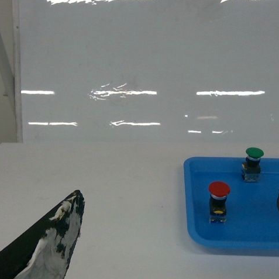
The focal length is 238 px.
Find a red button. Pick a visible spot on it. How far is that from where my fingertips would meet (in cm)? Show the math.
Where the fingertips would meet: pixel (182, 198), depth ≈ 10.0 cm
Red button: pixel (219, 189), depth ≈ 41.3 cm
Ahead = object depth - fingertip depth = 41.3 - 10.0 = 31.3 cm
Right of the fingertips ≈ 9.1 cm
Down from the fingertips ≈ 5.5 cm
Distance = √(ahead² + right² + down²) = √(31.3² + 9.1² + 5.5²) = 33.1 cm
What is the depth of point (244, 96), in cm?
71.8
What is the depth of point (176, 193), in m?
0.518
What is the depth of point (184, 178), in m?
0.515
